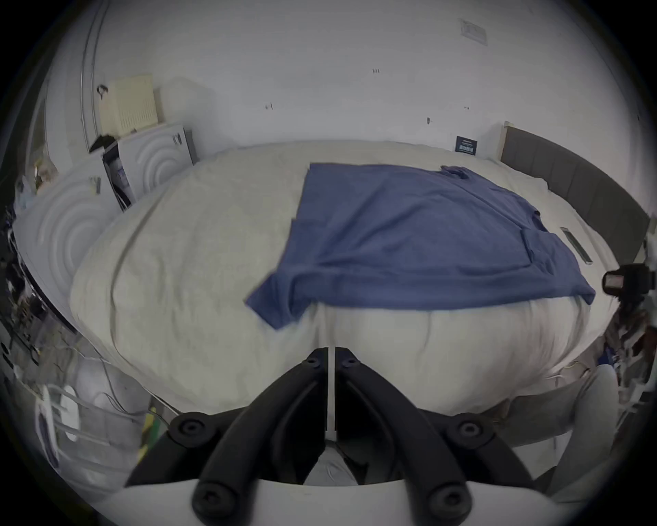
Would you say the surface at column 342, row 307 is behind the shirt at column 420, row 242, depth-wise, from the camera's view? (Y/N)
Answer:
N
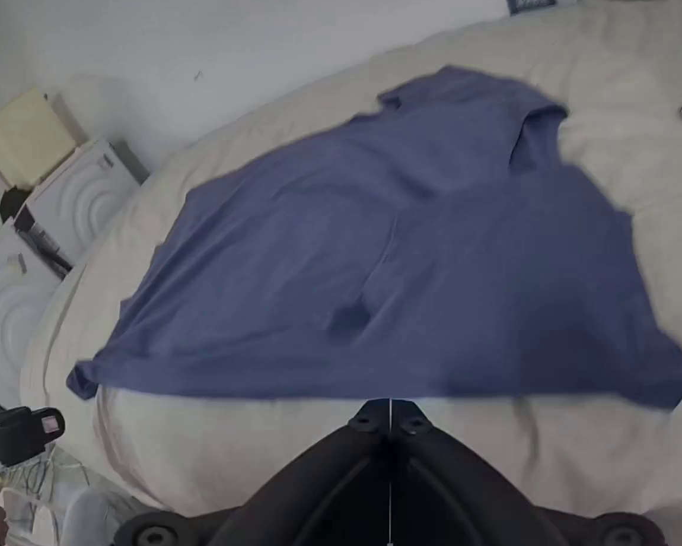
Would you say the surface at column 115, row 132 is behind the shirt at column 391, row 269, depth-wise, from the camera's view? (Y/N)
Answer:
Y
